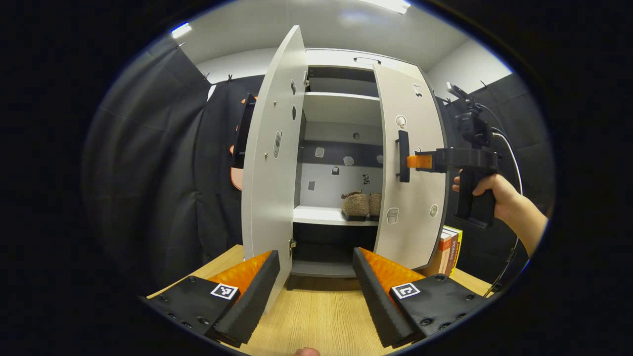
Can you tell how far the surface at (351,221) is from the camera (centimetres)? 44.9
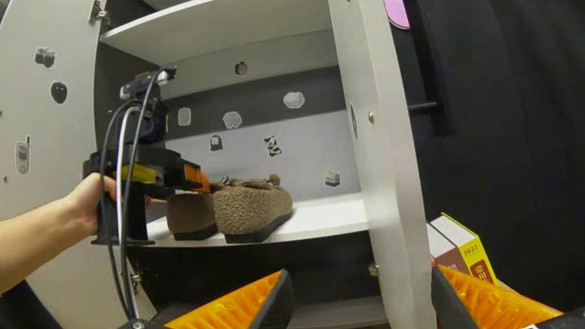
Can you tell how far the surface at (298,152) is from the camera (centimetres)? 70.6
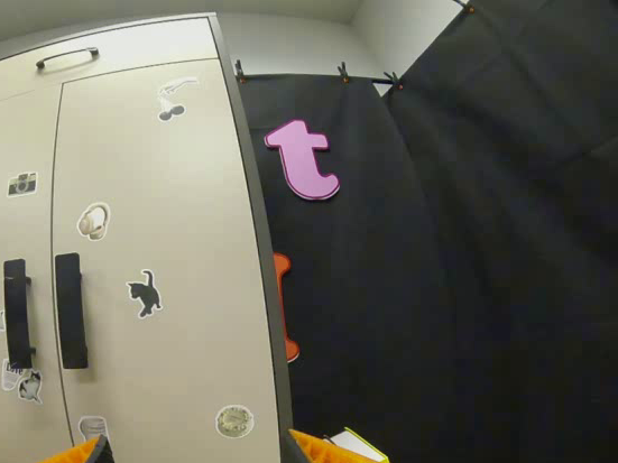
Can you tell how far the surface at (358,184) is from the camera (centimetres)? 102.6
